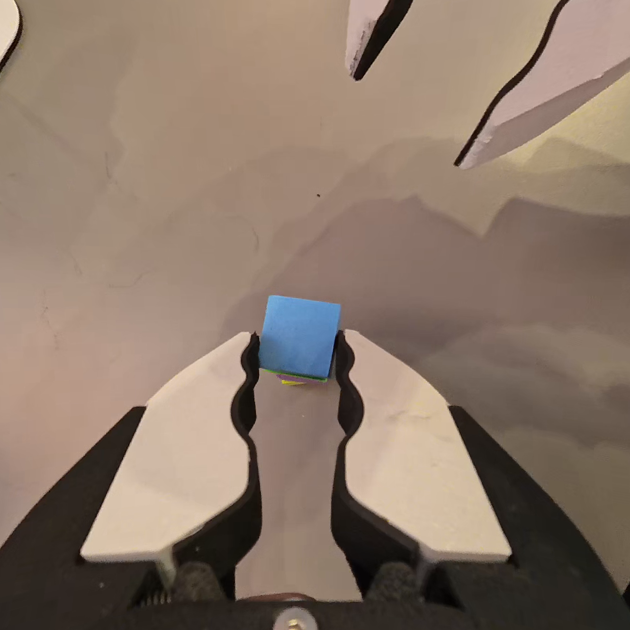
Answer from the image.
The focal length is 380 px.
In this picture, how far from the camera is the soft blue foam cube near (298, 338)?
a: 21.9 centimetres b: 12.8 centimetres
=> b
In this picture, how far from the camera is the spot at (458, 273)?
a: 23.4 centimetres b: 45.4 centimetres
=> a
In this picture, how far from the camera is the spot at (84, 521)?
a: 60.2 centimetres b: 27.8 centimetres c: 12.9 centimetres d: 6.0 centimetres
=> d
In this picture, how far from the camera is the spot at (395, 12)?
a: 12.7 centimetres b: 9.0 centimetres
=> a
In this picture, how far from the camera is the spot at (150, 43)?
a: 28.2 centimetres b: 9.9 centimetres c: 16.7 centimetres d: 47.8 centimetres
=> a
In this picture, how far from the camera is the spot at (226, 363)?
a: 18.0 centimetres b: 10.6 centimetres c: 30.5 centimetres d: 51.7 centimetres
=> b
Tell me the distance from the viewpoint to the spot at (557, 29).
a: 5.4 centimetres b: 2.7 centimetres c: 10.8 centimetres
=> c
